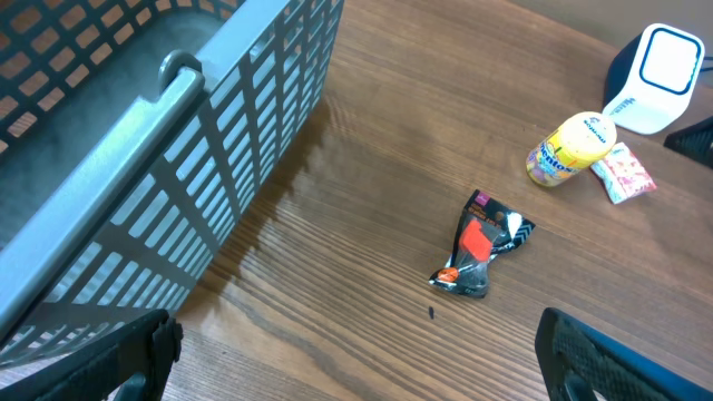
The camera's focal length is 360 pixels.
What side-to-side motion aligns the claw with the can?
right: 10 inches
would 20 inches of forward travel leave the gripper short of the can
no
